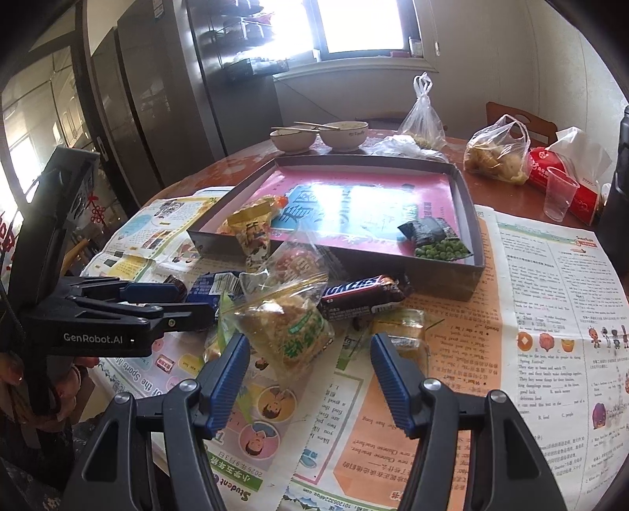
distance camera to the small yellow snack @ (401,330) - 144 mm
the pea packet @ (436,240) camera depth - 178 mm
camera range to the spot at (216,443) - 125 mm
